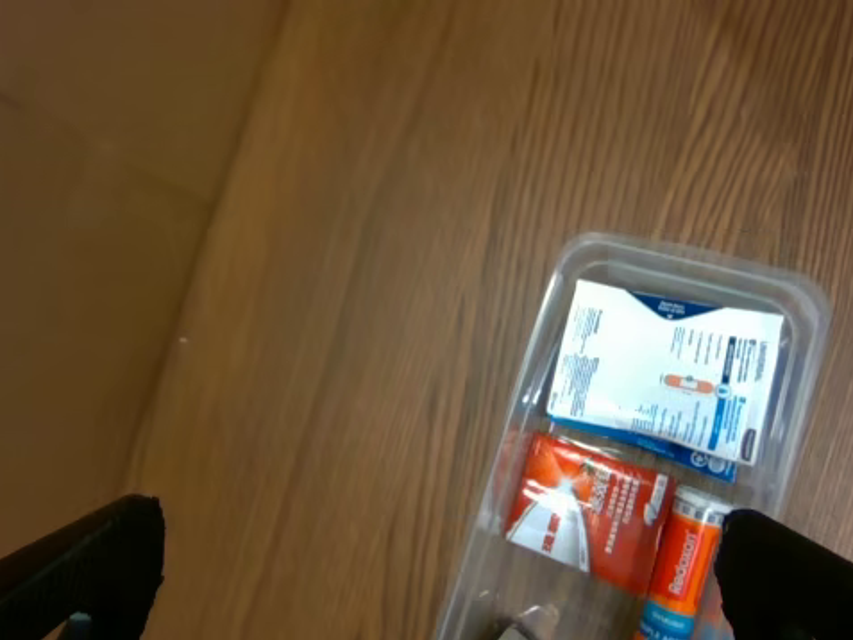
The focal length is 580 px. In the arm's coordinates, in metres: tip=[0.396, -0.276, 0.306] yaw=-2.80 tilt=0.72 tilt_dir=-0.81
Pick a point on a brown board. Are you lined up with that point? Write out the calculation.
Brown board: at (9, 269)
Spot straight below the gripper: (587, 462)
Error right in the picture ≈ -0.357 m
Error up in the picture ≈ 0.118 m
Picture right, in the arm's axes = (cos(yaw), sin(yaw)) = (cos(-2.80), sin(-2.80)) = (-0.942, -0.335)
Picture up, in the arm's axes = (-sin(yaw), cos(yaw)) = (0.335, -0.942)
Move = error right · picture right + error up · picture up = -0.357 · (-0.942, -0.335) + 0.118 · (0.335, -0.942) = (0.376, 0.008) m
New position = tip + move = (0.396, -0.276) + (0.376, 0.008) = (0.772, -0.268) m
Length of the move = √(0.376² + 0.008²) = 0.376 m
Lined up (within 0.02 m)? 0.376 ≥ 0.02, so no
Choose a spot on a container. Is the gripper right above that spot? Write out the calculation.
Container: at (678, 256)
Spot straight below the gripper: (587, 462)
Error right in the picture ≈ 0.061 m
Error up in the picture ≈ 0.135 m
Picture right, in the arm's axes = (cos(yaw), sin(yaw)) = (cos(-2.80), sin(-2.80)) = (-0.942, -0.335)
Picture up, in the arm's axes = (-sin(yaw), cos(yaw)) = (0.335, -0.942)
Move = error right · picture right + error up · picture up = 0.061 · (-0.942, -0.335) + 0.135 · (0.335, -0.942) = (-0.012, -0.148) m
New position = tip + move = (0.396, -0.276) + (-0.012, -0.148) = (0.384, -0.424) m
Length of the move = √((-0.012)² + (-0.148)²) = 0.148 m
Lined up (within 0.02 m)? 0.148 ≥ 0.02, so no
